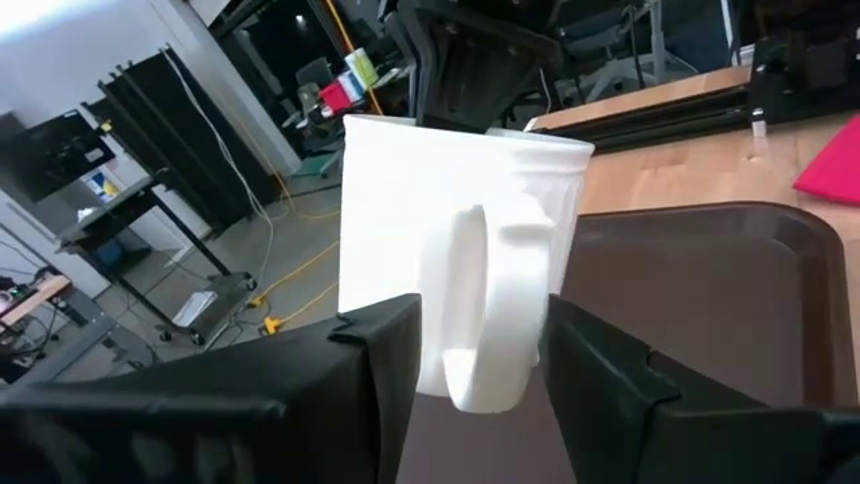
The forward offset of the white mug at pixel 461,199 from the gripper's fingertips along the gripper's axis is 2.8 cm.
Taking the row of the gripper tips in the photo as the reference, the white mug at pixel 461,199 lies above it.
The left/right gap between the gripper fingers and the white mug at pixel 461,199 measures 0.2 cm left.
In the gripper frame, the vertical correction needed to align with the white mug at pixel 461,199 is 2.5 cm up.
